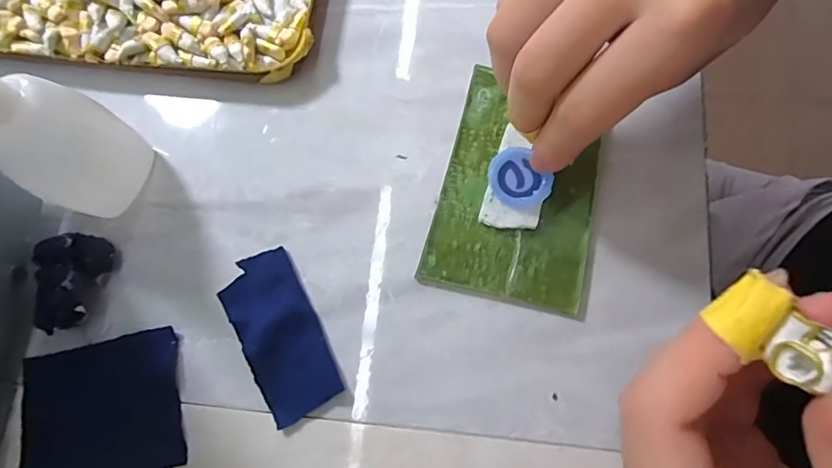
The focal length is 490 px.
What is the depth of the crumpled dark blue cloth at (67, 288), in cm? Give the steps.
Opposite edges: (69, 232), (69, 328)
Real size ≈ 4.0 cm
Size in the image = 328 − 232 = 96 px
Distance from the camera = focal length × real size / size in the image = 490 × 4.0 / 96 = 20.4 cm
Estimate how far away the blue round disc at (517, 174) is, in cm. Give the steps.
Opposite edges: (495, 156), (541, 205)
Real size ≈ 2.9 cm
Size in the image = √((541 − 495)² + (205 − 156)²) = 67 px
Distance from the camera = focal length × real size / size in the image = 490 × 2.9 / 67 = 21.2 cm
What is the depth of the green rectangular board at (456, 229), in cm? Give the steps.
Opposite edges: (490, 67), (439, 286)
Real size ≈ 10.1 cm
Size in the image = √((490 − 439)² + (286 − 67)²) = 225 px
Distance from the camera = focal length × real size / size in the image = 490 × 10.1 / 225 = 22.0 cm
